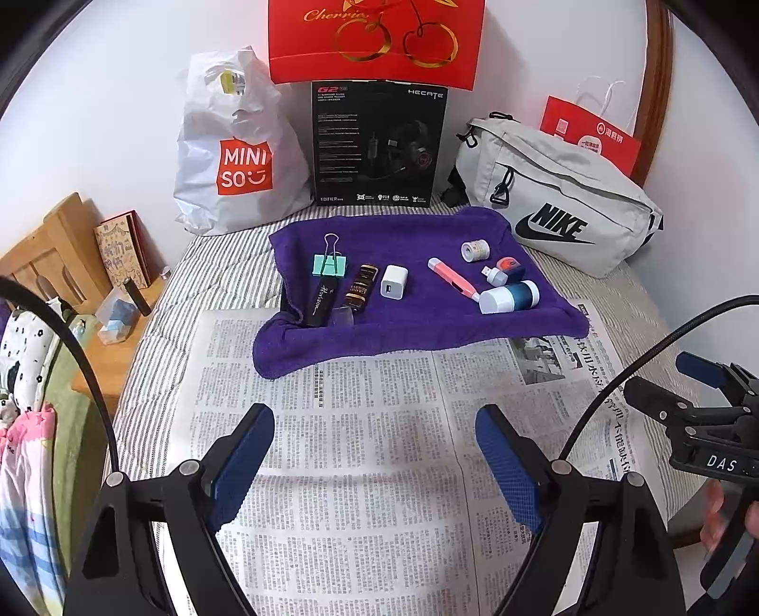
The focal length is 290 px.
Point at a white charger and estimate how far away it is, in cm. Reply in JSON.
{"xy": [393, 281], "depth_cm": 32.7}
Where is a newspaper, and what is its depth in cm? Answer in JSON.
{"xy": [375, 505], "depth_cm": 20.2}
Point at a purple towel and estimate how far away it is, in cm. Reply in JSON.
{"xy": [439, 236], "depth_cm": 42.6}
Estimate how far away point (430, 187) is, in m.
0.48
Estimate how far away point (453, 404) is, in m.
0.27
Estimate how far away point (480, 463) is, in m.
0.23
